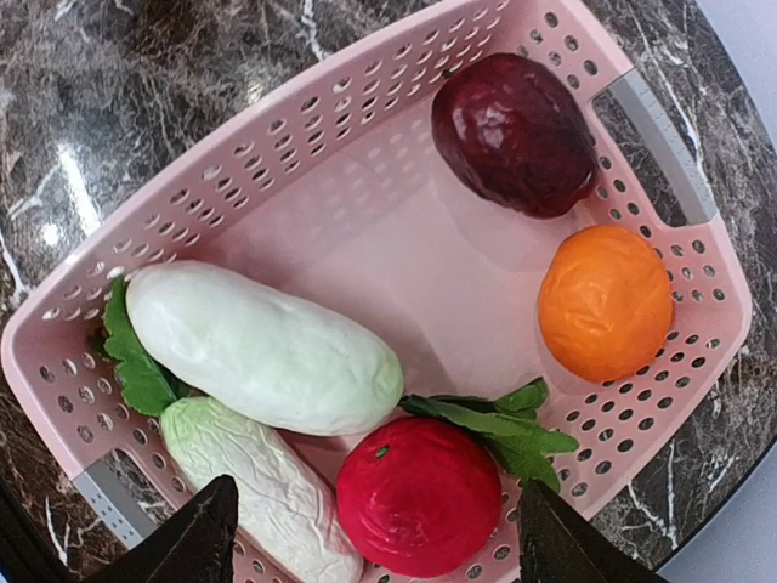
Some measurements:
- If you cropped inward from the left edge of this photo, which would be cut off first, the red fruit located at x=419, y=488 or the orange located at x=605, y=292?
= the red fruit
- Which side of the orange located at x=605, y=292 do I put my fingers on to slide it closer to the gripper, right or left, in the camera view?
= right
